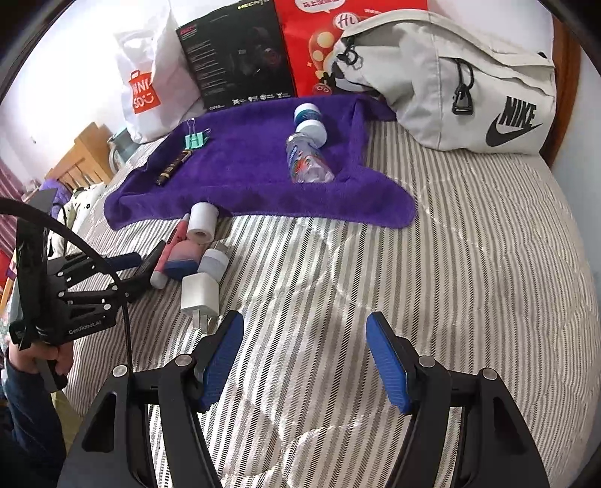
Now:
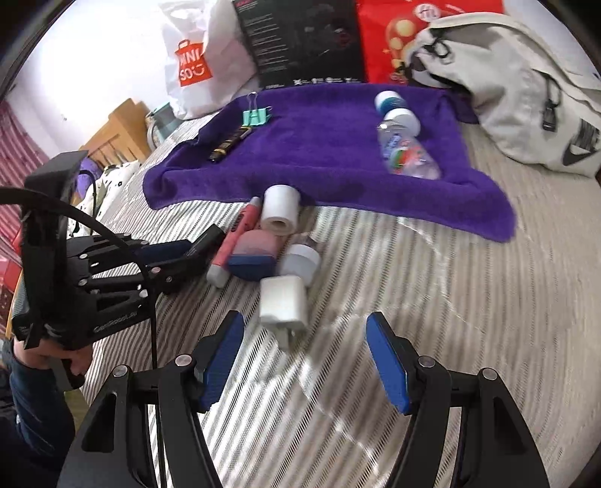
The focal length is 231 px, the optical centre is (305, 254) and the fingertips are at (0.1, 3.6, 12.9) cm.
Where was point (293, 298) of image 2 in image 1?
[202, 290]
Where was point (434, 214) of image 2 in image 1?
[326, 211]
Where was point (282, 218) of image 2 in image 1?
[201, 229]
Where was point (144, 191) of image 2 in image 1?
[105, 215]
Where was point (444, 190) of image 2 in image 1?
[329, 190]
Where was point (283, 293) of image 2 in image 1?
[195, 286]
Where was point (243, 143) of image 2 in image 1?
[183, 167]
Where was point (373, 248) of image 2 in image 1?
[273, 246]
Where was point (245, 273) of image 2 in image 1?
[178, 275]
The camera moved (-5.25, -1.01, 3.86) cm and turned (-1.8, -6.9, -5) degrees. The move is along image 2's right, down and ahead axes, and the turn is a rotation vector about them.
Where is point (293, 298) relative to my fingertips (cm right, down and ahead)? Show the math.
Match in image 1: (202, 290)
Lens distortion: too large to triangulate
Estimated depth ≈ 12.9 cm
Right of the camera = (x − centre x) × depth / focal length = (293 − 305) × 12.9 / 231 = -0.7 cm
Down from the camera = (y − centre y) × depth / focal length = (298 − 254) × 12.9 / 231 = 2.5 cm
From the fingertips = (right, down, depth) − fingertips = (-0.7, 2.5, 12.9) − (0.1, 3.6, 12.9) = (-0.8, -1.1, 0.0) cm
Between the fingers? maybe
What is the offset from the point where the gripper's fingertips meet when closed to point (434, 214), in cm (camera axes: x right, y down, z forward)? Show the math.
Match in image 1: (326, 211)
Lens distortion: too large to triangulate
Estimated depth ≈ 15.0 cm
Right of the camera ≈ 9.5 cm
Down from the camera ≈ -3.0 cm
From the fingertips = (right, down, depth) − fingertips = (9.5, -3.0, 15.0) − (0.1, 3.6, 12.9) = (9.4, -6.6, 2.1) cm
Between the fingers? no
